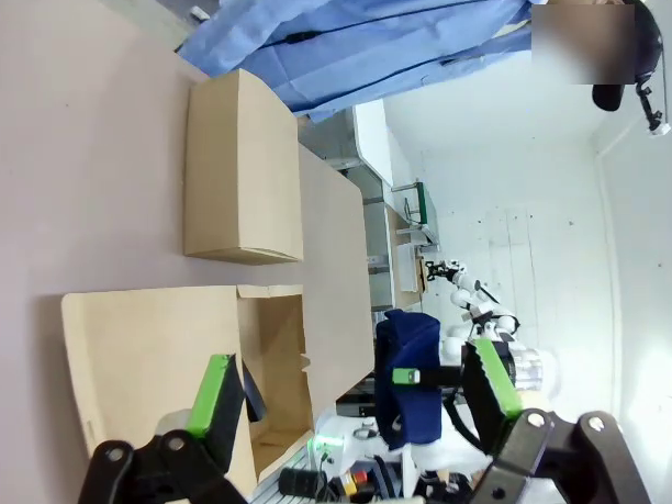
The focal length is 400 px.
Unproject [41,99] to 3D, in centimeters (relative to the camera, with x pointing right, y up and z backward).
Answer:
(-27.8, 14.5, -28.3)

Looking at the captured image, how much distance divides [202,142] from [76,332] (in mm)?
293

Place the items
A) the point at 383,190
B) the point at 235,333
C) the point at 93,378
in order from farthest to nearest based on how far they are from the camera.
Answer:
1. the point at 383,190
2. the point at 235,333
3. the point at 93,378

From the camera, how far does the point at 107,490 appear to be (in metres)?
0.069

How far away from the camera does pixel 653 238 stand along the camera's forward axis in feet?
8.313

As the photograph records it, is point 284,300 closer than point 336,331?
Yes

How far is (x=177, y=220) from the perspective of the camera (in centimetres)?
47.0

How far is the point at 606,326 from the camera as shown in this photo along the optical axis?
10.019ft

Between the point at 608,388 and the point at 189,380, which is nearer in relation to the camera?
the point at 189,380

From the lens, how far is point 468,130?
327.7 centimetres

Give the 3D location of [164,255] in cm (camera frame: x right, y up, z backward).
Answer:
(-20.4, -0.4, -44.3)

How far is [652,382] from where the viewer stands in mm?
2479

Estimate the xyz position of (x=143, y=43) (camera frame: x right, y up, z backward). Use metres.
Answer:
(-0.244, 0.266, -0.416)

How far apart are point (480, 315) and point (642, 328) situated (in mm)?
3230

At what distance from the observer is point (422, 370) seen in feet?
1.783

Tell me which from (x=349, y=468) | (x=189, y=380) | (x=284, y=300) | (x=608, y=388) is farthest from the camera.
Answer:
(x=608, y=388)

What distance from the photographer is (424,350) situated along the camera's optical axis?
55.3 centimetres

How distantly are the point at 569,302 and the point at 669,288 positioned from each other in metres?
1.005

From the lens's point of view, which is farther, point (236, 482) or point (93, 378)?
point (236, 482)

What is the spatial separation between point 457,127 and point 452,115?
0.701 ft

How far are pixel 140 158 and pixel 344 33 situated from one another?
1.633ft

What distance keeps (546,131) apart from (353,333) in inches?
123.99

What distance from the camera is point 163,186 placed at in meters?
0.449
